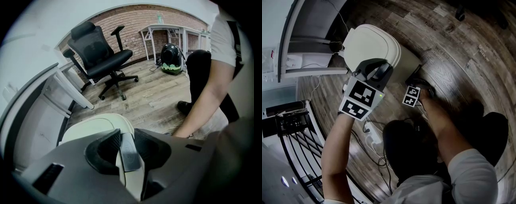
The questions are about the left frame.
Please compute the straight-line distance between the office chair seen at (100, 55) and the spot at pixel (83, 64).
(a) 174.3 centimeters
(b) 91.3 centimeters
(b) 91.3 centimeters
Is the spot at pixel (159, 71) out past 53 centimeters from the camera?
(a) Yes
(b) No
(a) Yes
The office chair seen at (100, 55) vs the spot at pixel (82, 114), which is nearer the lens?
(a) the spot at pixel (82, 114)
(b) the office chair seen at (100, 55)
(b) the office chair seen at (100, 55)
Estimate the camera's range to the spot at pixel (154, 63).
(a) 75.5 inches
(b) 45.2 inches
(b) 45.2 inches
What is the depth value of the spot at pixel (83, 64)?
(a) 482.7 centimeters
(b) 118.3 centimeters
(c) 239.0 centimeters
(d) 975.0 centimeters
(b) 118.3 centimeters
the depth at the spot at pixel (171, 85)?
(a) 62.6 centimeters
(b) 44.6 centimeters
(a) 62.6 centimeters
